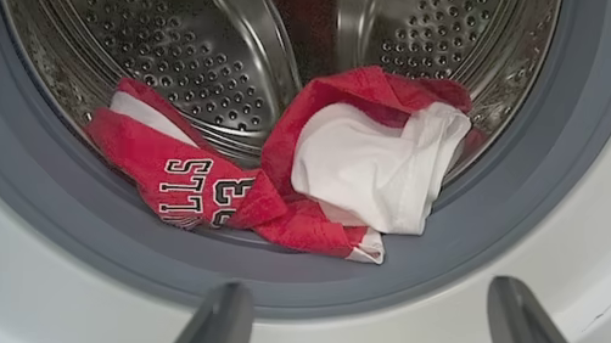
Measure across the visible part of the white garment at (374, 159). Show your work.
Actual size: about 9.9 cm
Edge pixels: (298, 143), (445, 174)
Size in pixels = sqrt((445 - 298)^2 + (174 - 143)^2) = 150 px
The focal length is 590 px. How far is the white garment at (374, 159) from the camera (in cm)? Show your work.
Distance from the camera = focal length * actual size / size in pixels = 590 * 9.9 / 150 = 38.9 cm
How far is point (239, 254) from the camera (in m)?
0.36
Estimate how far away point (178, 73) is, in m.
0.63
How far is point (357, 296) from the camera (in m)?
0.35
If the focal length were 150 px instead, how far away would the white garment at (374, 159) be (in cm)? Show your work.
Distance from the camera = focal length * actual size / size in pixels = 150 * 9.9 / 150 = 9.9 cm
